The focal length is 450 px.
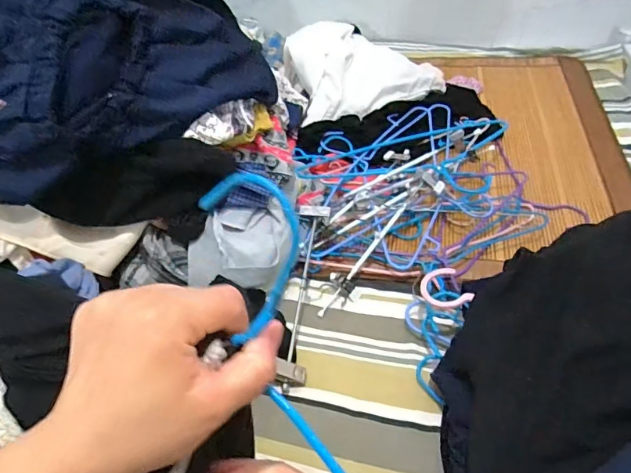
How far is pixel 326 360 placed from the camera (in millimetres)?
615

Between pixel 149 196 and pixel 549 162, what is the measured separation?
775 mm

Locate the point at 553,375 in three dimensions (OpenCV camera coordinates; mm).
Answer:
(248, 145, 471)

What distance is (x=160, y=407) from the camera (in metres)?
0.20

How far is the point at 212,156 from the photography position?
0.64 m

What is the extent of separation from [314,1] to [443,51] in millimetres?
456

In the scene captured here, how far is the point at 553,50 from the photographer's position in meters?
1.24

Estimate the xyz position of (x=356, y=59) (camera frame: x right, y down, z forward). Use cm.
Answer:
(8.9, -38.5, 97.9)

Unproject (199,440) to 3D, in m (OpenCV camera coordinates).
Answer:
(-0.056, 0.098, 0.216)

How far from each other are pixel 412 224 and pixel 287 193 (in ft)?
0.75

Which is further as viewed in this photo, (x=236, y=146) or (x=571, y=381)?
(x=236, y=146)

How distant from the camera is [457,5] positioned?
4.622 ft

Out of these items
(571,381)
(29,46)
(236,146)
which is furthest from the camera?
(236,146)

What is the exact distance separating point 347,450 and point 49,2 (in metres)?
0.68

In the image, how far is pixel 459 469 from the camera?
0.47 metres

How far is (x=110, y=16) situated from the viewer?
1.878 feet

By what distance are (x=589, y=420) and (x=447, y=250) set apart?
0.34 metres

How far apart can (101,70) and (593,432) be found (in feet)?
2.18

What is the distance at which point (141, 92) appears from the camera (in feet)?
1.94

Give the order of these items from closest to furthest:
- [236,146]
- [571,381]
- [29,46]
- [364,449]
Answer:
[571,381] → [29,46] → [364,449] → [236,146]

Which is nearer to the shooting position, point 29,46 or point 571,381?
point 571,381

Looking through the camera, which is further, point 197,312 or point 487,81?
point 487,81

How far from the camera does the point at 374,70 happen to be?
976 millimetres
